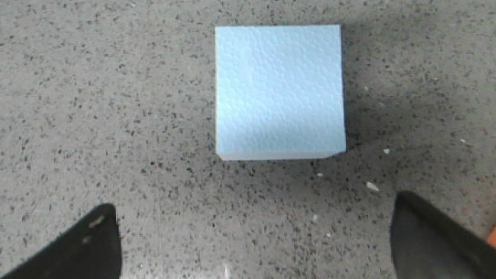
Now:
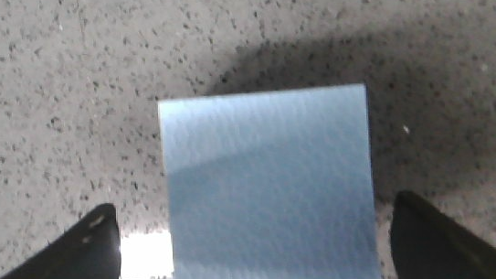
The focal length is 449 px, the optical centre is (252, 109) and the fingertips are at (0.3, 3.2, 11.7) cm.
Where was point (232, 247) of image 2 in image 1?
[254, 115]
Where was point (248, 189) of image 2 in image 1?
[266, 81]
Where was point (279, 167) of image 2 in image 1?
[285, 70]
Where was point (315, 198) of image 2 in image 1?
[307, 89]
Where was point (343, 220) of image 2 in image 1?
[324, 103]
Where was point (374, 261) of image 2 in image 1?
[342, 128]
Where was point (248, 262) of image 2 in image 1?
[264, 124]
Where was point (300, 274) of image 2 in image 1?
[296, 133]
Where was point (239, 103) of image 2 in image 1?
[264, 30]
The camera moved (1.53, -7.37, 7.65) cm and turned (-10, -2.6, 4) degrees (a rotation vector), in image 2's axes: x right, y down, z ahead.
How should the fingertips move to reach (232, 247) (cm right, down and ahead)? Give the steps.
Match in image 1: (254, 115)
Lens distortion: small
Corrected for the turn = (254, 115) rotated by (10, 2.6, -4) degrees = (272, 35)
Shift in y = 35 − 247 = -212 px
Pixels from centre = 35 − 109 = -74 px
Depth = (focal length × move down − pixels from centre × move ahead) / shift = (449 × (-7.37) − (-74) × 7.65) / (-212) = (-3309.13 − (-566.1)) / (-212) = -2743.03 / (-212) = 12.9 cm
Right of the camera = (x − centre x) × depth / focal length = (232 − 252) × 12.9 / 449 = -0.6 cm
Down from the camera = (y − centre y) × depth / focal length = (247 − 109) × 12.9 / 449 = 4.0 cm
From the fingertips = (right, down, depth) − fingertips = (-0.6, 4.0, 12.9) − (0.3, 3.2, 11.7) = (-0.9, 0.8, 1.2) cm
Between the fingers? maybe
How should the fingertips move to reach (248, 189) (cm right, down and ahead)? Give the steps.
Match in image 1: (266, 81)
Lens distortion: small
Corrected for the turn = (266, 81) rotated by (10, 2.6, -4) degrees = (282, -1)
Shift in y = -1 − 189 = -190 px
Pixels from centre = -1 − 109 = -110 px
Depth = (focal length × move down − pixels from centre × move ahead) / shift = (449 × (-7.37) − (-110) × 7.65) / (-190) = (-3309.13 − (-841.5)) / (-190) = -2467.63 / (-190) = 13.0 cm
Right of the camera = (x − centre x) × depth / focal length = (248 − 252) × 13.0 / 449 = -0.1 cm
Down from the camera = (y − centre y) × depth / focal length = (189 − 109) × 13.0 / 449 = 2.3 cm
From the fingertips = (right, down, depth) − fingertips = (-0.1, 2.3, 13.0) − (0.3, 3.2, 11.7) = (-0.4, -0.9, 1.3) cm
Between the fingers? no
